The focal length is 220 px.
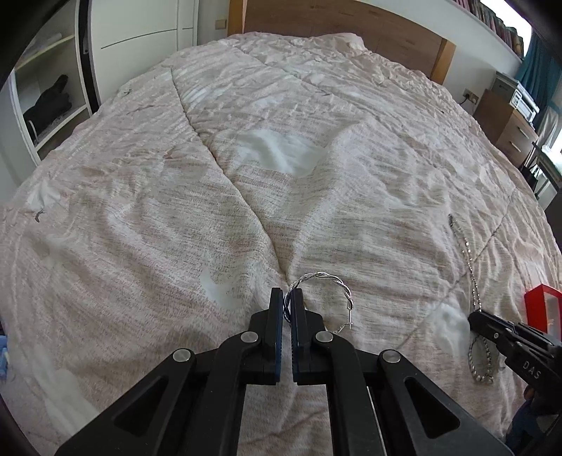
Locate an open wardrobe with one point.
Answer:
(52, 105)

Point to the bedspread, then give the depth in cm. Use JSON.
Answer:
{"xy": [246, 175], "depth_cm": 19.3}

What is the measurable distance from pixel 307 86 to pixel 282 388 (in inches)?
19.26

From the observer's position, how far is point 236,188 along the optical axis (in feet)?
0.598

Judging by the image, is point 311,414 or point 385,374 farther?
point 311,414

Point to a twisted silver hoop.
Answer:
[333,279]

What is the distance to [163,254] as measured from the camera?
133mm

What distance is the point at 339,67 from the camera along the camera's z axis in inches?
23.27

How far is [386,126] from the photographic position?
0.310 m

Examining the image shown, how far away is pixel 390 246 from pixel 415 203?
7.6cm

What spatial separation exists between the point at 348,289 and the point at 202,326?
0.097 m

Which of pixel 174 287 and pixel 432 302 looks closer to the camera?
pixel 174 287

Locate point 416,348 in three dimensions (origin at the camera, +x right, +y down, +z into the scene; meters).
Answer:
(0.096, 0.081, 0.123)

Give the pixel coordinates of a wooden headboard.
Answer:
[351, 21]

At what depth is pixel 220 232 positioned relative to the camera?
0.153 meters

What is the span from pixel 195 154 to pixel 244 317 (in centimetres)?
18.1

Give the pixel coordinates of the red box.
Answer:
[541, 308]

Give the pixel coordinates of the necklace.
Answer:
(471, 259)

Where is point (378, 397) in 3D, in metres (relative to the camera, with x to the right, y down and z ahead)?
(0.033, 0.057, 0.057)

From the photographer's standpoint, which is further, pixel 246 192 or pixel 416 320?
pixel 246 192

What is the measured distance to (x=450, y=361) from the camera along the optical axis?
0.110 m

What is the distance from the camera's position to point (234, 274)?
133 millimetres

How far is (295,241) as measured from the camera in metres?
0.156
